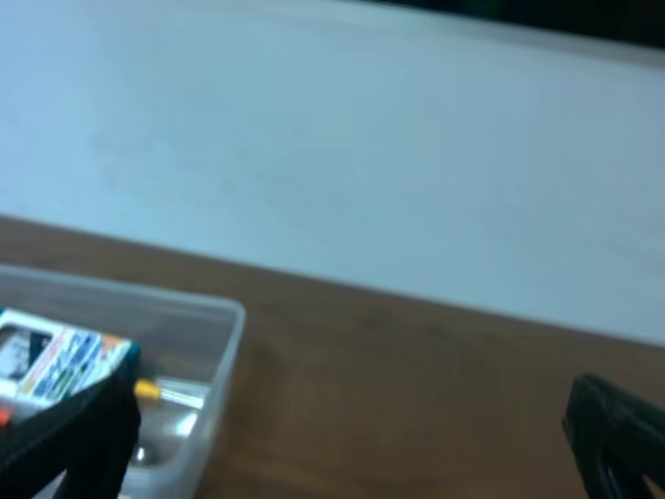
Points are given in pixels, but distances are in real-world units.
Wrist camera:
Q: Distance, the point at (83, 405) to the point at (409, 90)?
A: 53.2 cm
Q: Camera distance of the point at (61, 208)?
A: 69.4 cm
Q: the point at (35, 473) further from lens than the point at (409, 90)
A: No
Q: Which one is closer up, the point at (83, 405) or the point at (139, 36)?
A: The point at (83, 405)
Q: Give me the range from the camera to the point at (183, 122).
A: 60.1 cm
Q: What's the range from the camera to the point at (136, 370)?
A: 44.0 cm
